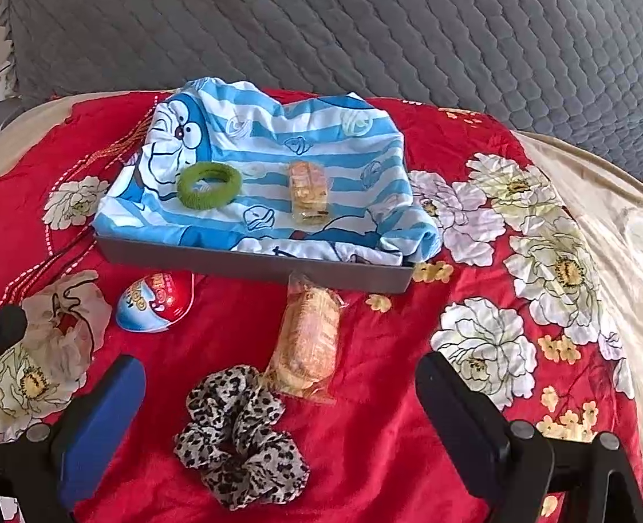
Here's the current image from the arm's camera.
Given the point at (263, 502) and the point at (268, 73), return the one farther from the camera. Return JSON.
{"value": "point at (268, 73)"}

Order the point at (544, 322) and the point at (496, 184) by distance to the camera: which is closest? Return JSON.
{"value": "point at (544, 322)"}

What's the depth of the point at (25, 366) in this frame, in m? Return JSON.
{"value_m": 0.223}

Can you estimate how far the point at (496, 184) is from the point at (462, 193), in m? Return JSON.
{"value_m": 0.062}

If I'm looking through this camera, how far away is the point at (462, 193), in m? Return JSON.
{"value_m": 0.407}

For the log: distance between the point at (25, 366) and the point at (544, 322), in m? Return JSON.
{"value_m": 0.487}

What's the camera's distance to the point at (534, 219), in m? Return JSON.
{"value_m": 0.380}

